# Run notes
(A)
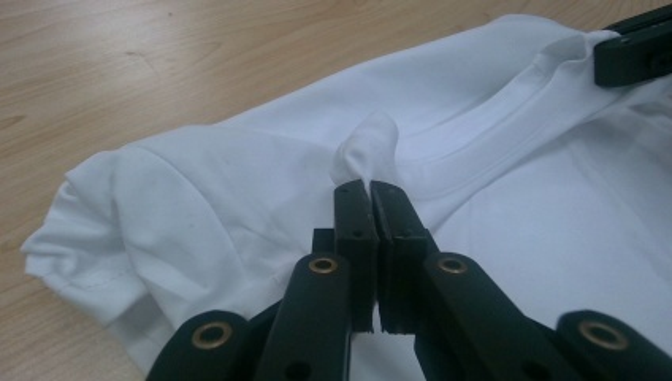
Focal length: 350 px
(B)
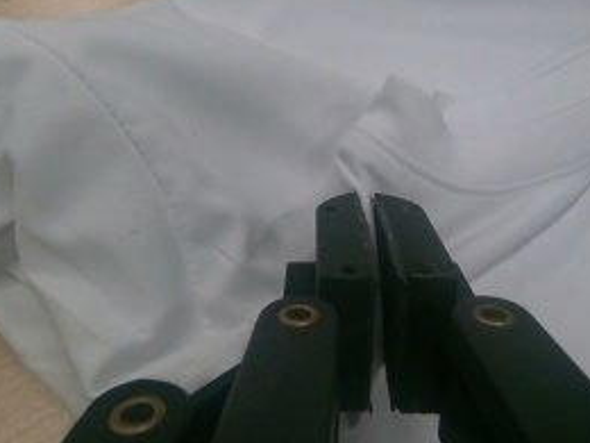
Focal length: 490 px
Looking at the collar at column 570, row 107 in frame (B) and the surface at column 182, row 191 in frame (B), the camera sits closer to the surface at column 182, row 191 in frame (B).
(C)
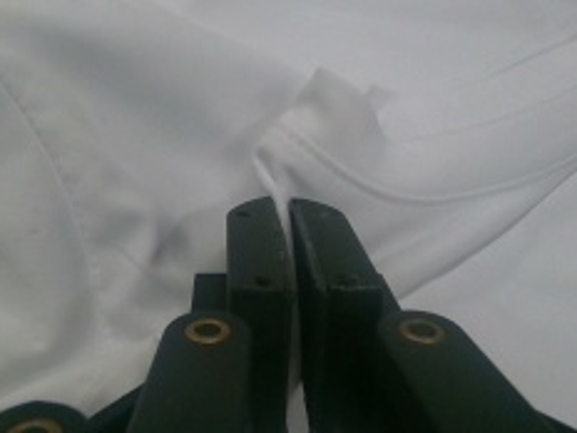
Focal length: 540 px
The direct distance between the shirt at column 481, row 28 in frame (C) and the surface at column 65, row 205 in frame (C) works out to 4.8 inches.
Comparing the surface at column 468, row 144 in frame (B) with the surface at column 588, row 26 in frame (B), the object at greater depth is the surface at column 588, row 26 in frame (B).
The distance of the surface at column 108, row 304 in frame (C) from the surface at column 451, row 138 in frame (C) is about 3.2 inches.
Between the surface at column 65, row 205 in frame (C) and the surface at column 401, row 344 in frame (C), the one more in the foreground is the surface at column 401, row 344 in frame (C).
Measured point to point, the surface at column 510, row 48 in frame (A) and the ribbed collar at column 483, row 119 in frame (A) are 1.7 inches apart.
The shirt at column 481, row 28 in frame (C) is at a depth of 6.1 inches.
